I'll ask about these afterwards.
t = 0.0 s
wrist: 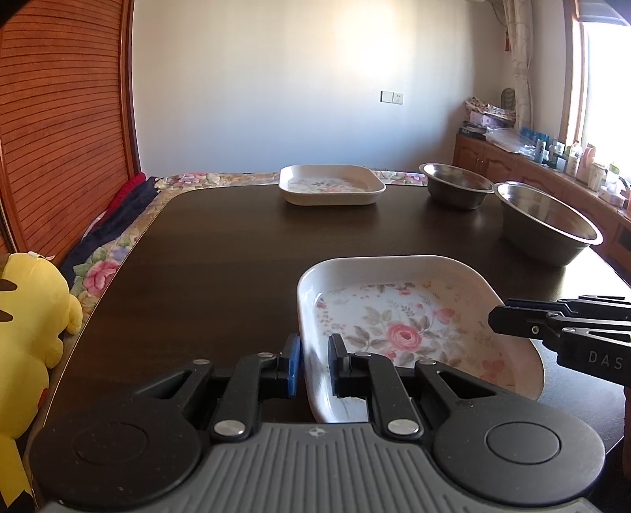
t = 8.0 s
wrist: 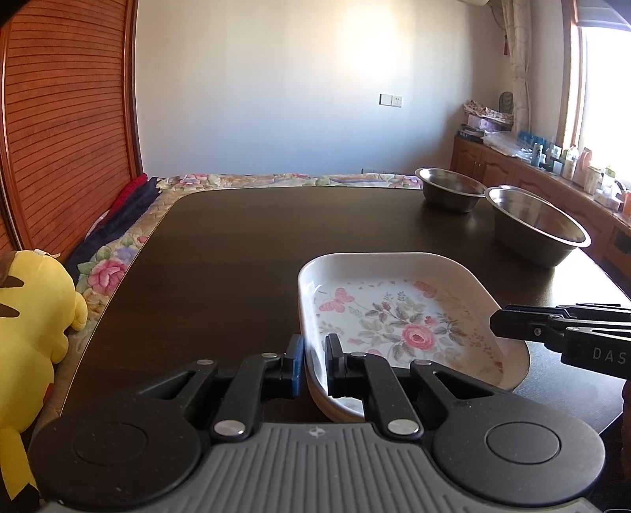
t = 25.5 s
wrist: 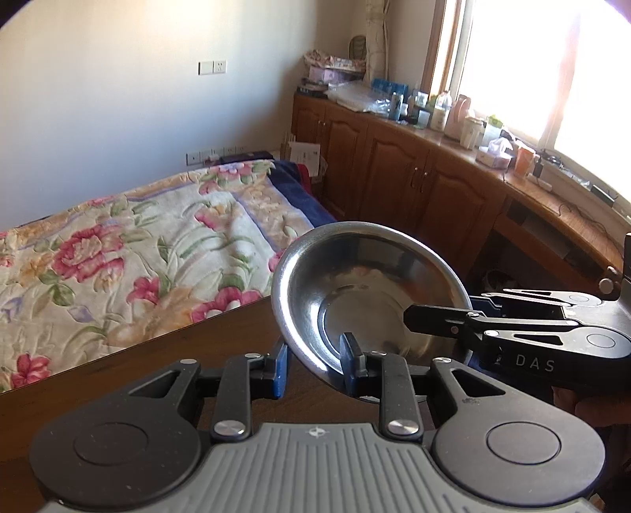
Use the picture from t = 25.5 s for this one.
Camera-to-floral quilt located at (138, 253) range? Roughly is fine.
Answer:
Looks like 28 in.
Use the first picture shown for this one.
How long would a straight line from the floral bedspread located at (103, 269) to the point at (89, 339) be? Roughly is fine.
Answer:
approx 21 in
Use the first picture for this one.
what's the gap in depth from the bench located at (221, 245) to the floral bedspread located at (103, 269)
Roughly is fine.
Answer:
The floral bedspread located at (103, 269) sits 11 in further back.
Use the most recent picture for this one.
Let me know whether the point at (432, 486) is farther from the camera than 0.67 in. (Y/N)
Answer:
Y
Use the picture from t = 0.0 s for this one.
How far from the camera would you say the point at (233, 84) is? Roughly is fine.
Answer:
Depth: 64 in.
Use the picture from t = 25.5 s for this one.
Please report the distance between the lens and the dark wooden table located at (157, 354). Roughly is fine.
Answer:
Depth: 9 in.
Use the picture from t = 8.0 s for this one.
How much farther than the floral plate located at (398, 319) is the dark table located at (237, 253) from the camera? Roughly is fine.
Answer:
Around 4 in, I think.
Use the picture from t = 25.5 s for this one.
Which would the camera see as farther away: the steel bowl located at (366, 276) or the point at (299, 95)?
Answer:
The point at (299, 95), I'd say.
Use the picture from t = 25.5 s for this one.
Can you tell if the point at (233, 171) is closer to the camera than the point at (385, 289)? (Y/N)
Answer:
N
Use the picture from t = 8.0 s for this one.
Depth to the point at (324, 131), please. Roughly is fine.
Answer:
The camera is 76 in from the point at (324, 131).
